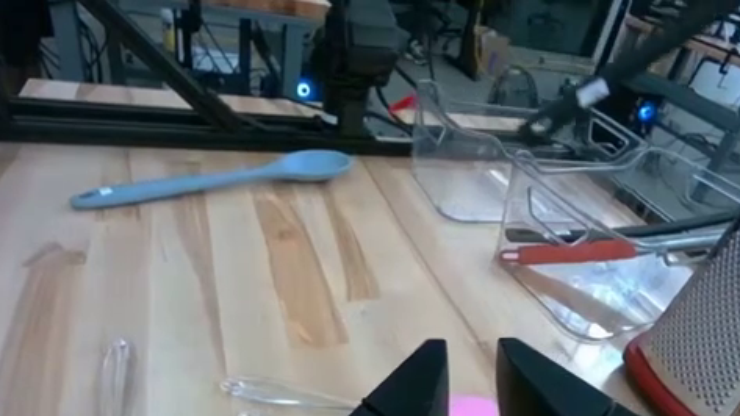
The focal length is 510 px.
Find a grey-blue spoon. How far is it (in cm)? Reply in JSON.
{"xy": [307, 164], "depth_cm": 56.3}
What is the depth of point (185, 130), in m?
0.561
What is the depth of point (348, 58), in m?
0.573
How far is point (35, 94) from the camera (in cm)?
59.1
